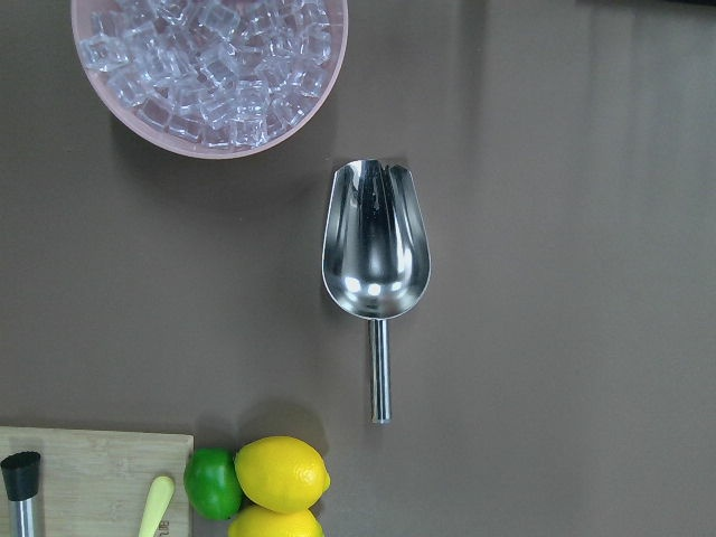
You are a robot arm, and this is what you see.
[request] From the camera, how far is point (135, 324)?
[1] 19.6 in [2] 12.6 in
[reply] 1
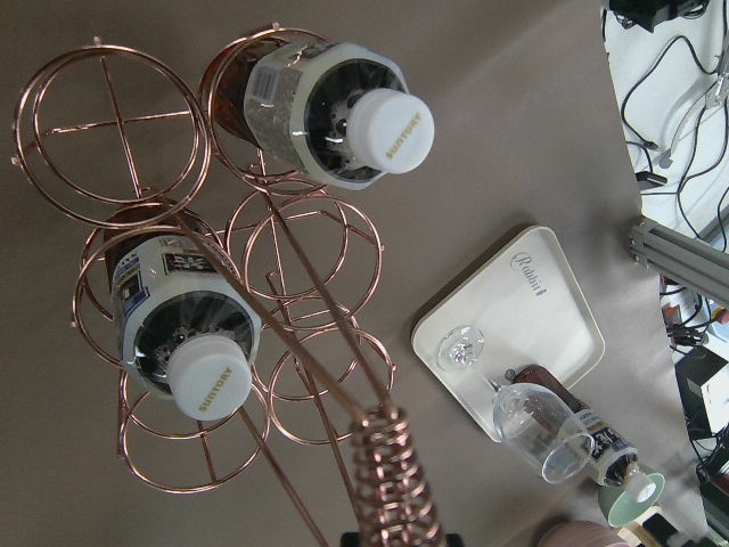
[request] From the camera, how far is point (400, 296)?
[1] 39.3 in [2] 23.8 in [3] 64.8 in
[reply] 2
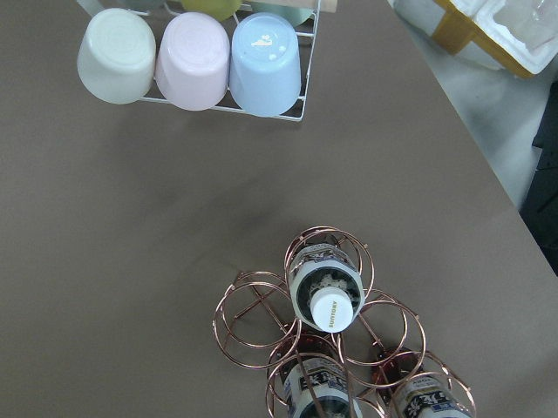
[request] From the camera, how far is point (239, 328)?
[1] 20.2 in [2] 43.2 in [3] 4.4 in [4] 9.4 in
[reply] 1
